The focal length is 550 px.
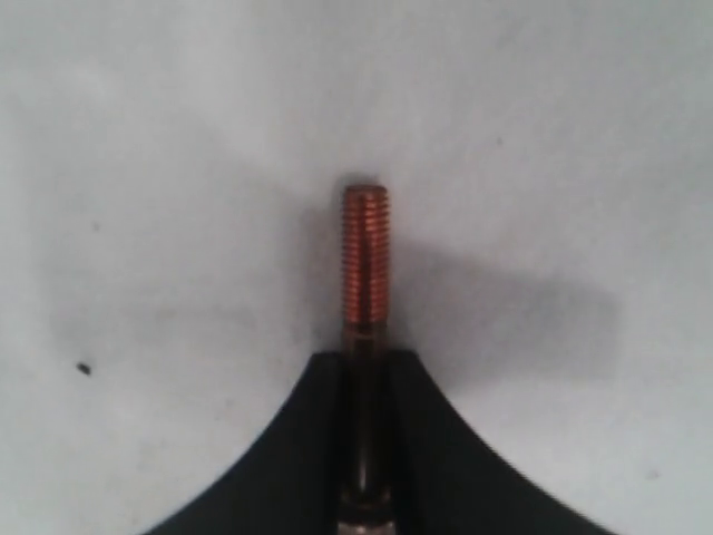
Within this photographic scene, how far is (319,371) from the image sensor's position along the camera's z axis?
0.10 meters

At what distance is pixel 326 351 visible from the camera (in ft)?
0.42

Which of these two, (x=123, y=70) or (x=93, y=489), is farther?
(x=93, y=489)

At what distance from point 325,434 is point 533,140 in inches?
2.76

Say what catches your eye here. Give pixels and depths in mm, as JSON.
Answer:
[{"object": "copper bolt", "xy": [364, 254], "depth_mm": 108}]

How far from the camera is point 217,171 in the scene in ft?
0.37

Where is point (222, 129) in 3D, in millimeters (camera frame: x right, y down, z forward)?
(-27, -23, 111)

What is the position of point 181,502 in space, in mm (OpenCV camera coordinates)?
(-44, 65, 140)

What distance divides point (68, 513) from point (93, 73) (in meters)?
0.11

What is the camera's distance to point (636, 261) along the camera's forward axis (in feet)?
0.40

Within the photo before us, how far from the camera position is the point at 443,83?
10.8 centimetres

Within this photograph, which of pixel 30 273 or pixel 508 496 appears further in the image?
pixel 30 273

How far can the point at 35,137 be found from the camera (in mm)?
111

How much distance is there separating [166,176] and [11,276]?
0.137 feet

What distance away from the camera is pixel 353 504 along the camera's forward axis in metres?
0.11

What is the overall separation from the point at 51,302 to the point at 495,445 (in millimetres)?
108

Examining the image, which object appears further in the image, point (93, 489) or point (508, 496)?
point (93, 489)

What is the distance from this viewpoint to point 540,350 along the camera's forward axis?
12.7cm
